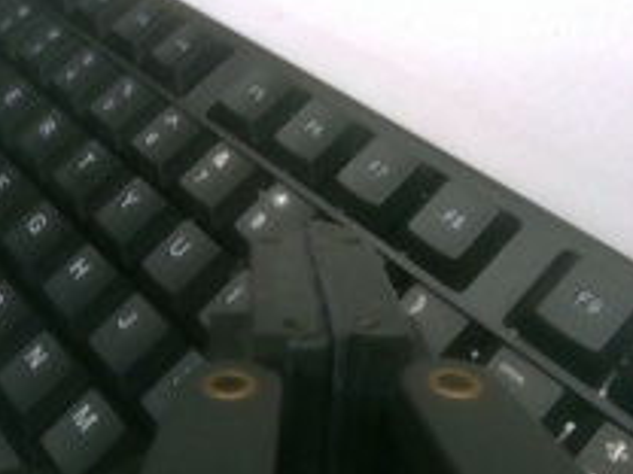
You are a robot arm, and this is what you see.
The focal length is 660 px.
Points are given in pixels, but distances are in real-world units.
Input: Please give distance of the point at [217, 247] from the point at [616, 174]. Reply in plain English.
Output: A string stretched from the point at [217, 247] to the point at [616, 174] would measure 0.092 m.
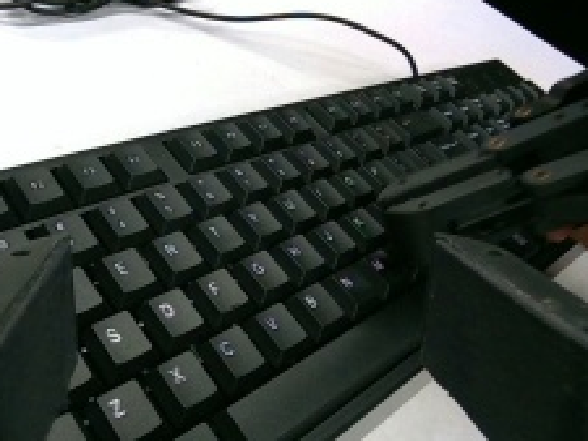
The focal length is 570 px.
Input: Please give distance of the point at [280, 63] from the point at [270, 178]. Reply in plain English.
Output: A string stretched from the point at [280, 63] to the point at [270, 178] would measure 0.140 m.
